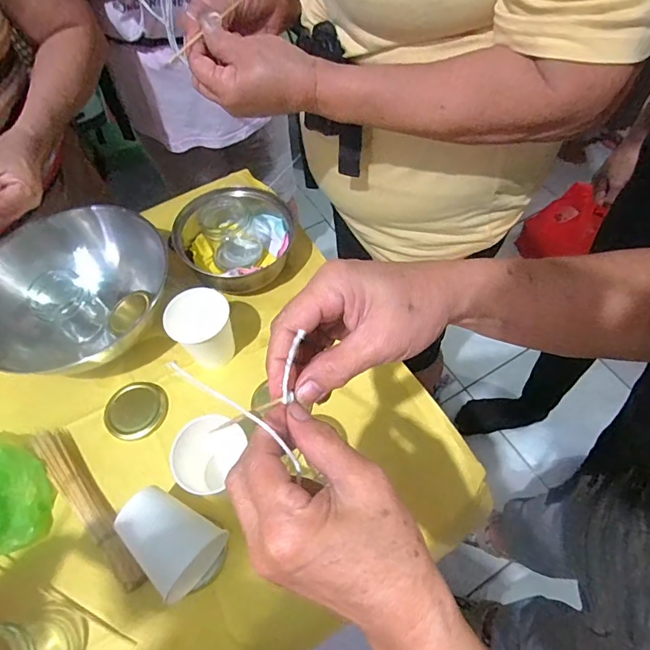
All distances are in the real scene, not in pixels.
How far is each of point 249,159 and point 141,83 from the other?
0.865 ft

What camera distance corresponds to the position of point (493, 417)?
3.643 feet

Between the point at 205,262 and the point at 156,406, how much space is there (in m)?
0.211

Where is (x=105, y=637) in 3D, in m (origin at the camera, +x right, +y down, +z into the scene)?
(-0.206, 0.293, 0.410)

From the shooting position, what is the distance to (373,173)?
51.8 cm

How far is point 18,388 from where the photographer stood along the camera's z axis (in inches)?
21.25

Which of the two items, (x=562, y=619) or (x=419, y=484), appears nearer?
(x=419, y=484)

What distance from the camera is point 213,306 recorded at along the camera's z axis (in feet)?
1.653

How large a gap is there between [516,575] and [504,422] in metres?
0.339

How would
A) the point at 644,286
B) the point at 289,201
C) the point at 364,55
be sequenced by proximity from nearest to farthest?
the point at 644,286
the point at 364,55
the point at 289,201

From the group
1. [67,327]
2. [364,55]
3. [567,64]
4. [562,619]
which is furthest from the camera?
[562,619]

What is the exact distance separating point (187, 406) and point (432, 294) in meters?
0.377

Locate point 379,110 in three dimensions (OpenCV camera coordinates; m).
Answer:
(0.049, -0.192, 0.390)

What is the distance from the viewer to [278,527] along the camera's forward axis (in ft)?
0.644

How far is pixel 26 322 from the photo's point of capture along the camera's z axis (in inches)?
20.00

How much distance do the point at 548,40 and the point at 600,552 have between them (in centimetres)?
42.1

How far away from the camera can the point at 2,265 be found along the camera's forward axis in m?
0.495

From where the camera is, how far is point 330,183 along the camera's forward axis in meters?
0.564

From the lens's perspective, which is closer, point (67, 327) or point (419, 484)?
point (419, 484)

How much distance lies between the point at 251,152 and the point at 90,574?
770mm

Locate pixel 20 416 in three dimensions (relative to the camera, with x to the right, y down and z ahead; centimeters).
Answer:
(-37.0, 11.1, 53.1)

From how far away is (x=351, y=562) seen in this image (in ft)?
0.647

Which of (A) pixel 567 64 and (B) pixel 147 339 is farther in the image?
(B) pixel 147 339
